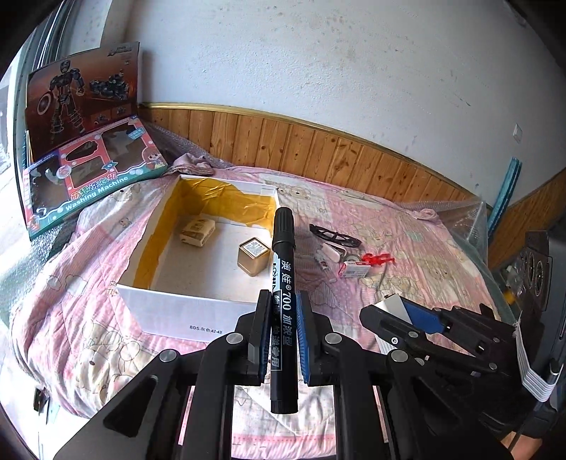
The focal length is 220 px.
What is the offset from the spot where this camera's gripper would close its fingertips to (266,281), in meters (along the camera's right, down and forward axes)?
(-0.032, 0.045, 0.290)

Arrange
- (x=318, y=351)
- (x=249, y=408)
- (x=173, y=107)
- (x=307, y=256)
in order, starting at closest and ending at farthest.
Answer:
(x=318, y=351) < (x=249, y=408) < (x=307, y=256) < (x=173, y=107)

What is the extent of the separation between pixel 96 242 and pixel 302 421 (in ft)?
1.724

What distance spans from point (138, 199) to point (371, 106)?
2.663ft

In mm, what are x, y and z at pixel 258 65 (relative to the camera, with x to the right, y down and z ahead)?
(-82, -580, 552)

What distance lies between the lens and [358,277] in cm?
48.6

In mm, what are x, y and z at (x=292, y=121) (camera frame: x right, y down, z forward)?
(32, -410, 678)

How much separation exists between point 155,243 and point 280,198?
42.8cm

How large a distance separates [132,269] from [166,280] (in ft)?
0.378

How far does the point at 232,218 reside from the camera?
0.517 m

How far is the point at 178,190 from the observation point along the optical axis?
1.430 ft

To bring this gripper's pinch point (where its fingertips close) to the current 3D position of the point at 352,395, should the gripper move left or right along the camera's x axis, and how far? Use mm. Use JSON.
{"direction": "right", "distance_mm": 21}

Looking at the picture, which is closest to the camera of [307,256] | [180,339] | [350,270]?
[180,339]

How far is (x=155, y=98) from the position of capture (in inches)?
23.45

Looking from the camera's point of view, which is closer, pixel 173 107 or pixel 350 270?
pixel 350 270

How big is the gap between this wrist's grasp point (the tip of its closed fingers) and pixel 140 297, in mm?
195

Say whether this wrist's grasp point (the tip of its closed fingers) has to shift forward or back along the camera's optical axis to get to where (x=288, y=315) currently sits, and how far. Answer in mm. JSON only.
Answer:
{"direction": "back", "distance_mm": 19}

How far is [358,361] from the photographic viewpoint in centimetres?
6.5

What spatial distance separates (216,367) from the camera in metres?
0.063

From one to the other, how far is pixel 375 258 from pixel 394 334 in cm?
45.8

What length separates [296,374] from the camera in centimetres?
9.4

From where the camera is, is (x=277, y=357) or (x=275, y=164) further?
(x=275, y=164)

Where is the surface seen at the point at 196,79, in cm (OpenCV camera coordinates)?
(-30.5, -56.7, 56.7)

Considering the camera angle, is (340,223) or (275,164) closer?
(340,223)

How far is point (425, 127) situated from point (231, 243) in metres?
0.839

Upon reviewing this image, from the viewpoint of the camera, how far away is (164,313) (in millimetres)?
240

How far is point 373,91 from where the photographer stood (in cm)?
58.9
